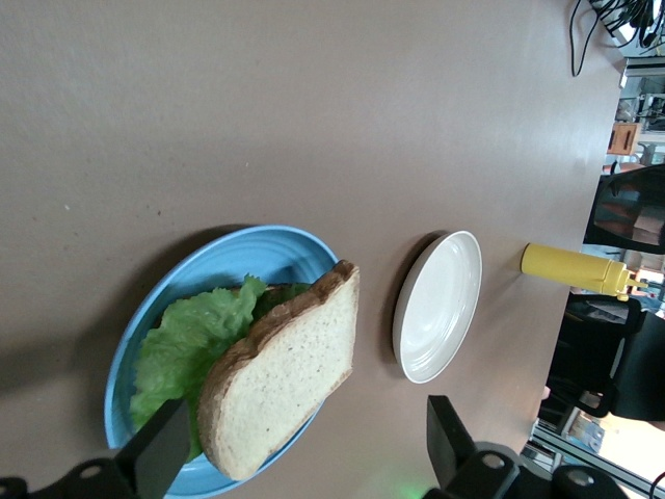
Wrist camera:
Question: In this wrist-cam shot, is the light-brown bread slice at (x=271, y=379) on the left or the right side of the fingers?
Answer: left

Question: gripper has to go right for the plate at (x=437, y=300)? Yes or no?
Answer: yes

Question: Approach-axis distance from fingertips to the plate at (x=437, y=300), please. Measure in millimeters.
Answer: 374 mm

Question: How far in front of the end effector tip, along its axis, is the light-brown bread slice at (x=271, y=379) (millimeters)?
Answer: 71 mm

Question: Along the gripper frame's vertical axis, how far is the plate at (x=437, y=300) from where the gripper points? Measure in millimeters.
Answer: 34 mm down

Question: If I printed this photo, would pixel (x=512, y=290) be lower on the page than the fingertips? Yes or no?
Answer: no

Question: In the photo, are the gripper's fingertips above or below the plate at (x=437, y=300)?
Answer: below

